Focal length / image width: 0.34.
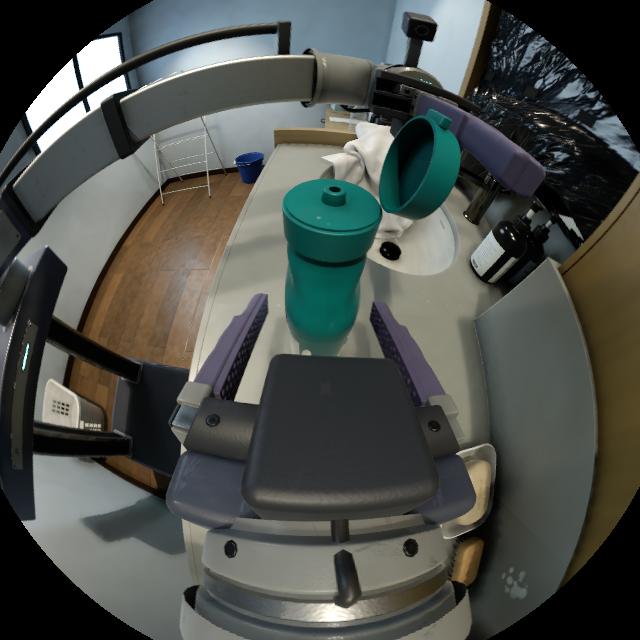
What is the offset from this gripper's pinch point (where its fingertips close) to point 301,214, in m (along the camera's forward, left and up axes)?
(-0.096, 0.007, 0.028)

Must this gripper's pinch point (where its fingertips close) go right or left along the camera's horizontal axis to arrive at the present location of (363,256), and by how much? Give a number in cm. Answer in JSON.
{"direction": "right", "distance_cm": 2.0}

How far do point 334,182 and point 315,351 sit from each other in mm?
92

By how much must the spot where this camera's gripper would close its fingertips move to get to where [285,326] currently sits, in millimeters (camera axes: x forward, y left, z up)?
(95, 42, -18)

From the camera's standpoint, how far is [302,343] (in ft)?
0.399

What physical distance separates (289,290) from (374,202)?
0.191ft

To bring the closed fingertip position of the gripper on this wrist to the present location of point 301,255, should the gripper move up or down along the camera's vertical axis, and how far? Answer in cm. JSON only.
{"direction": "up", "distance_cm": 1.7}

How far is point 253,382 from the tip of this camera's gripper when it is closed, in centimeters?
12.7

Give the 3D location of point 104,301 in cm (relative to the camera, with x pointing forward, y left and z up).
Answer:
(113.8, 174.7, 15.0)

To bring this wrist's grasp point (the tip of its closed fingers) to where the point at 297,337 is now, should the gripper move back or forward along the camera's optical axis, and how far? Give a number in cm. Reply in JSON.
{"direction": "back", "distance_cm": 5.0}

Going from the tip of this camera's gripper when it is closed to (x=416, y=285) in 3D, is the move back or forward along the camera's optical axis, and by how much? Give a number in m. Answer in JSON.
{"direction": "forward", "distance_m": 0.138}

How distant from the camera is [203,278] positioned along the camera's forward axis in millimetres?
1268

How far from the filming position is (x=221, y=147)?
160.8cm

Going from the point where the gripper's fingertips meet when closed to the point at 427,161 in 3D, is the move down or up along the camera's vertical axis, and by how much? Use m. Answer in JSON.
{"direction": "up", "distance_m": 0.047}

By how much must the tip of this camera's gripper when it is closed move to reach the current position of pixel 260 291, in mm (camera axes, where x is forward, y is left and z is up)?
(115, 80, 28)

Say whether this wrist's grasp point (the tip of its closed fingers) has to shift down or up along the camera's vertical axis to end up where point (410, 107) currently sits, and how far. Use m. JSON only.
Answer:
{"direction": "up", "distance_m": 0.142}

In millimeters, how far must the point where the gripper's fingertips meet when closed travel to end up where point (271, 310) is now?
120

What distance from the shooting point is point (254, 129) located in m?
1.476

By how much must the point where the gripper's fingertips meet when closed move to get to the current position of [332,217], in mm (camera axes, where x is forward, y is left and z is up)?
(-96, -4, 26)

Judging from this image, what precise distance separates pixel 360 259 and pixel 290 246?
1.25 inches
